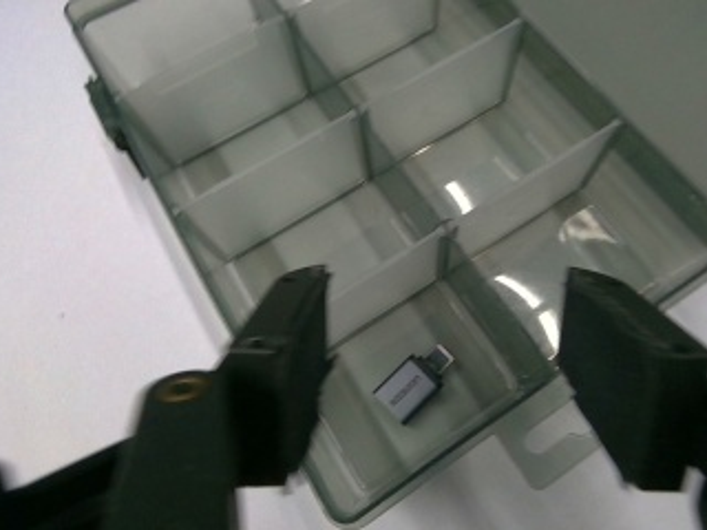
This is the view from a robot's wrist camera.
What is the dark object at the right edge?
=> It is one of the gripper's black fingers.
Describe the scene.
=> A translucent grey plastic tray split into compartments by dividers sits on a white surface. One compartment near the bottom of the picture holds a small silver and black piece with a metal connector, and the other compartments in view look empty. Two dark gripper fingers reach in from the left and right.
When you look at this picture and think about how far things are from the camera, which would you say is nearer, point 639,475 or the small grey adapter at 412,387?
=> point 639,475
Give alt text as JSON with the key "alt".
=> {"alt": "Dark gripper fingers over a see-through grey divided case with a small USB-style adapter in one compartment"}
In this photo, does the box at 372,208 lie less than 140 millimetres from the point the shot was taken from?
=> No.
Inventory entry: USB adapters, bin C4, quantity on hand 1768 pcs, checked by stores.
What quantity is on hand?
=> 1768 pcs
